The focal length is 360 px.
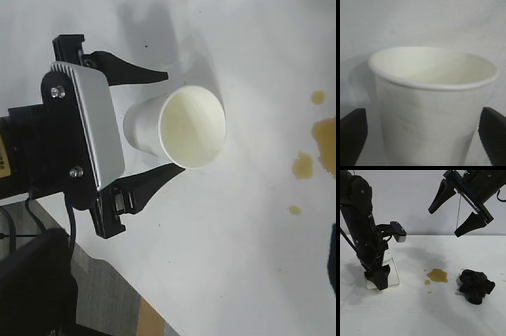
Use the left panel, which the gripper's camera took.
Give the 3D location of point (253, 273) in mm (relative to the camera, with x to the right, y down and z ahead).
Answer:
(74, 93, 313)

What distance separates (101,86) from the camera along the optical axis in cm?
19.9

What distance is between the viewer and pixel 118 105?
16.20 inches

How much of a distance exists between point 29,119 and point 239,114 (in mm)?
161

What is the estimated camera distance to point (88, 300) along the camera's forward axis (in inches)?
77.96

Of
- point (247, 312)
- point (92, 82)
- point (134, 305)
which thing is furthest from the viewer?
point (134, 305)

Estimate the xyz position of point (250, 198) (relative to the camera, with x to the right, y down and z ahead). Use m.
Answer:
(0.070, 0.026, 0.300)

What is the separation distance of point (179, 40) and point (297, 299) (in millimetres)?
243

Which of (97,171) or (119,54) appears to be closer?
(97,171)

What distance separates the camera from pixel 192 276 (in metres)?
0.367

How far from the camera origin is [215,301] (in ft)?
1.149

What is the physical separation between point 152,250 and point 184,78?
19.3 cm

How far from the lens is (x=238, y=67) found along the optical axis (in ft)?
0.933

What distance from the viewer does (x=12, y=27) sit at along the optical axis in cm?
56.1

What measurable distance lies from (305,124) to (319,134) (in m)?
0.013

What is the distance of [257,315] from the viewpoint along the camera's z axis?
317mm

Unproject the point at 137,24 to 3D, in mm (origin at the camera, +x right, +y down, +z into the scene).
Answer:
(-30, -144, 362)

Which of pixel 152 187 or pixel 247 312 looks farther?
pixel 247 312

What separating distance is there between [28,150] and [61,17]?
1.041 feet

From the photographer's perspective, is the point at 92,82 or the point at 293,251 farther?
the point at 293,251

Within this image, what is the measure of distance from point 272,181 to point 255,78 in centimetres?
8.3

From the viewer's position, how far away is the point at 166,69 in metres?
0.342

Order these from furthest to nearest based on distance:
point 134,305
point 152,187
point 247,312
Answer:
1. point 134,305
2. point 247,312
3. point 152,187
